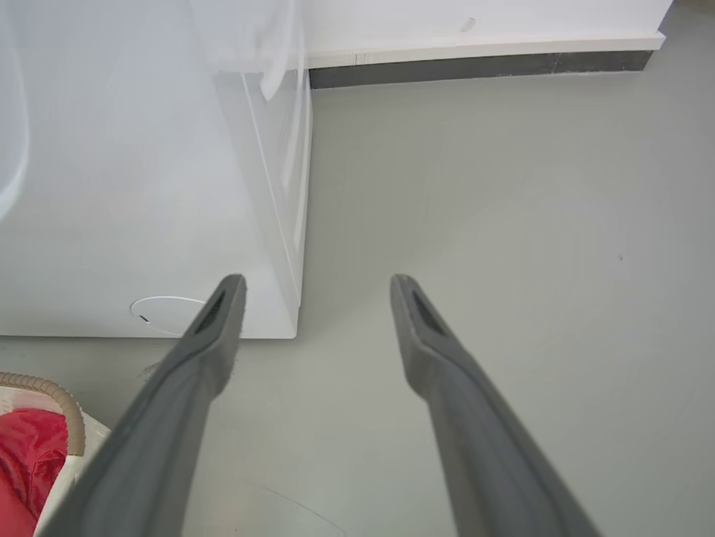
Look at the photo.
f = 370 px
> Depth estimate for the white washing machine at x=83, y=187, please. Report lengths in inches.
That's 8.4in.
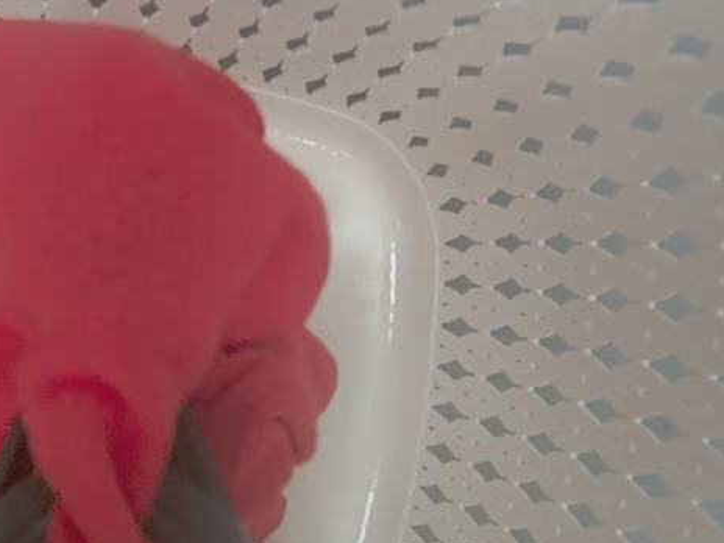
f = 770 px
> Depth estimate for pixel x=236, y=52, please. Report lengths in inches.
That's 7.9in.
